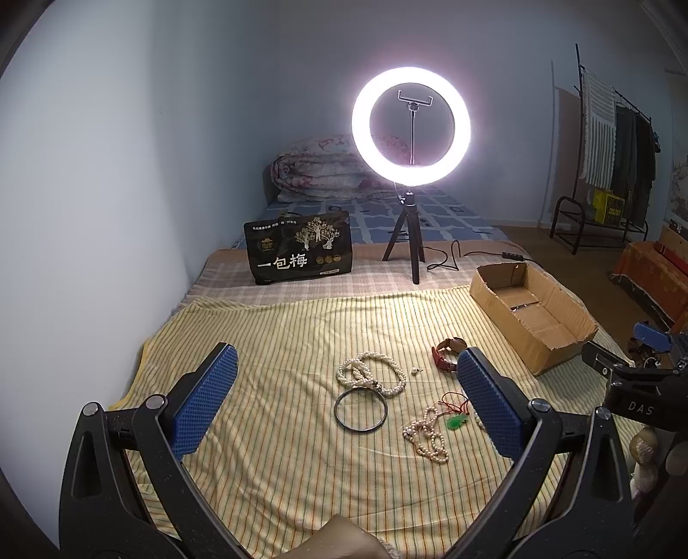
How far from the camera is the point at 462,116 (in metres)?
0.457

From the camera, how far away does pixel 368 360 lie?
0.392 metres

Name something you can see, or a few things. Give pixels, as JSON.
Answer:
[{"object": "coiled pearl necklace", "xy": [372, 374]}, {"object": "dark bangle", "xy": [360, 410]}]

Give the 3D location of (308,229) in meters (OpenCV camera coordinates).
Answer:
(-0.079, -0.091, 0.573)

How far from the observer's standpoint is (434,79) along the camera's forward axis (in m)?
0.410

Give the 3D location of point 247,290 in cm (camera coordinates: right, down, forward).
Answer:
(-21.7, 4.3, 56.4)

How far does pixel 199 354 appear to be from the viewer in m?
0.386

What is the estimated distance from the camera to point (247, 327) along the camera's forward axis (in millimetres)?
449

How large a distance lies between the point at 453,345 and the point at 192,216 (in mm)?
656

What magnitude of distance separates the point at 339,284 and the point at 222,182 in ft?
1.742

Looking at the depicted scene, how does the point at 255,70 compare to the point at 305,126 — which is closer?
the point at 255,70

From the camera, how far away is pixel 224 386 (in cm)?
9.2

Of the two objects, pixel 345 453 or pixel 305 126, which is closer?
pixel 345 453

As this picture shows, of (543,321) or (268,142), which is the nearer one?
(543,321)

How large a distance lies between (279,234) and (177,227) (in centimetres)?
25.1

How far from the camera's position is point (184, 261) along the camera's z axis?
55.4 cm

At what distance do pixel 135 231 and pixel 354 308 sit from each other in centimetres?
45.0

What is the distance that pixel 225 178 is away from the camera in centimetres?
79.3
